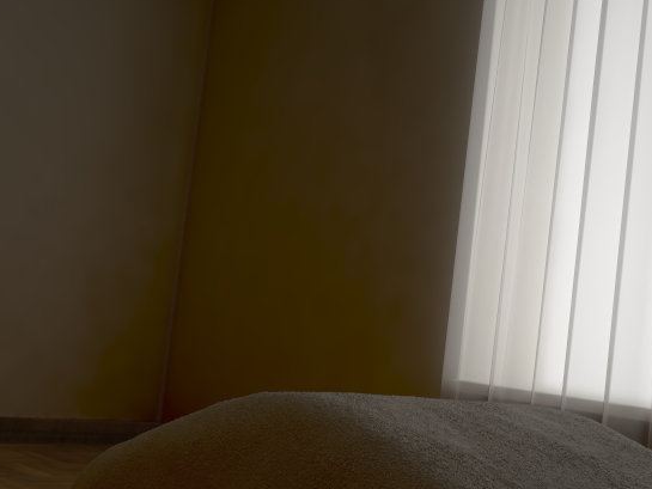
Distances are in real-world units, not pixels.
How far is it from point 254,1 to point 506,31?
155cm

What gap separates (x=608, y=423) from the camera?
2.99m

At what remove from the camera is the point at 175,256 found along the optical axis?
4791 mm

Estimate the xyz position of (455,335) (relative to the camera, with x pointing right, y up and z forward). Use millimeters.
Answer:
(422, -297, 3476)

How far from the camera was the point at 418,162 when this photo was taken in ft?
12.5

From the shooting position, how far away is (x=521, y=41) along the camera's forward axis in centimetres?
345

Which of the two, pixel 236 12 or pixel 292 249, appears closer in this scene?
pixel 292 249

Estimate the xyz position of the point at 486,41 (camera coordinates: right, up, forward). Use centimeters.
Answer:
(54, 68, 355)

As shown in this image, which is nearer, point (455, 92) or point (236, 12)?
point (455, 92)

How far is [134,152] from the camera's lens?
4.63 meters

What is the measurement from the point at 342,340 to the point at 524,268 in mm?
922

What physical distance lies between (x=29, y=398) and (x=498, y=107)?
7.38ft

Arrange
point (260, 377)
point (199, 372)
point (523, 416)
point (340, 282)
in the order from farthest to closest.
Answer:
point (199, 372) > point (260, 377) > point (340, 282) > point (523, 416)

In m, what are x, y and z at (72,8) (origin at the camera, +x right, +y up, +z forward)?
(-1.07, 0.99, 4.41)

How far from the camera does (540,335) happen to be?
319 cm

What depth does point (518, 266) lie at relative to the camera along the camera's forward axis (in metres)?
3.29

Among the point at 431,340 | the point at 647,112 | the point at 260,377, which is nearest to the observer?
the point at 647,112

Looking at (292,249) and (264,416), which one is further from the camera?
(292,249)

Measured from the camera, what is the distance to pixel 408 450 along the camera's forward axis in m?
1.17

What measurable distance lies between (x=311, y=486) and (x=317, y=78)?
3221 mm

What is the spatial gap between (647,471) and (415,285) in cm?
233

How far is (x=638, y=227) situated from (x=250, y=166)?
6.41ft

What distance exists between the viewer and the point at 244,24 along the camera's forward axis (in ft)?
15.4
